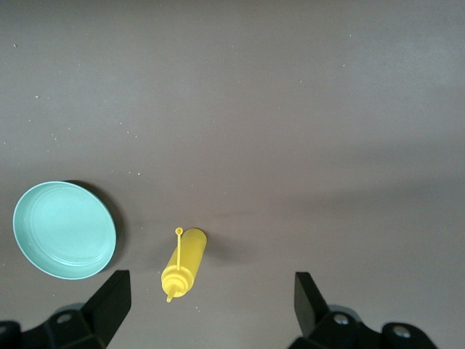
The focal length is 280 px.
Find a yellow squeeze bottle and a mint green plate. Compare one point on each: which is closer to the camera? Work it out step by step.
Yellow squeeze bottle: at (178, 275), depth ≈ 25.9 cm
Mint green plate: at (63, 227), depth ≈ 54.4 cm
Depths: 25.9 < 54.4
Closer to the camera: yellow squeeze bottle
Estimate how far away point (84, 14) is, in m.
0.462
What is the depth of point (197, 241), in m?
0.481
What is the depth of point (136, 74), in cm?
47.7
